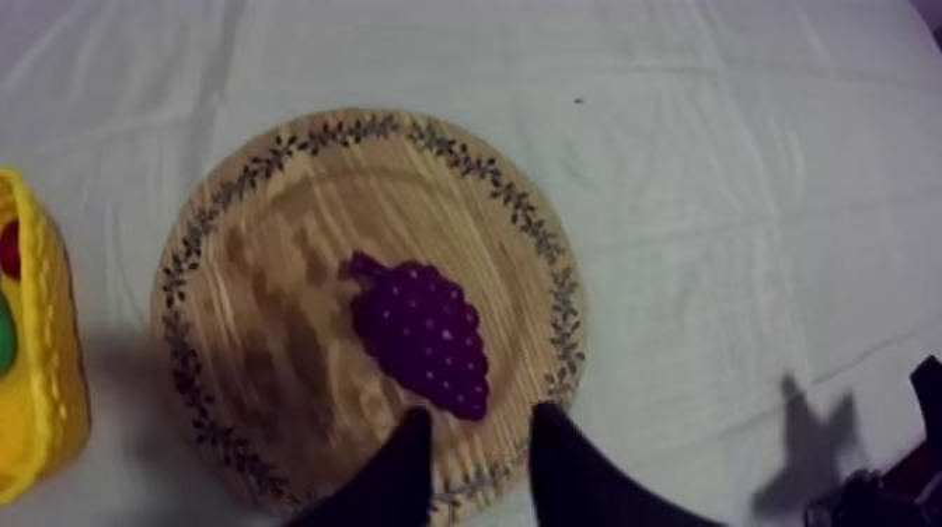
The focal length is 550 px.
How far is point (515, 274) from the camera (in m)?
0.427
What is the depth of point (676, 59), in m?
0.524
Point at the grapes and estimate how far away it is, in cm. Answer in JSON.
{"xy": [418, 334], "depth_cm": 37.3}
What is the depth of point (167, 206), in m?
0.383
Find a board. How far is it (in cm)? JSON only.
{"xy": [282, 281], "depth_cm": 39.2}
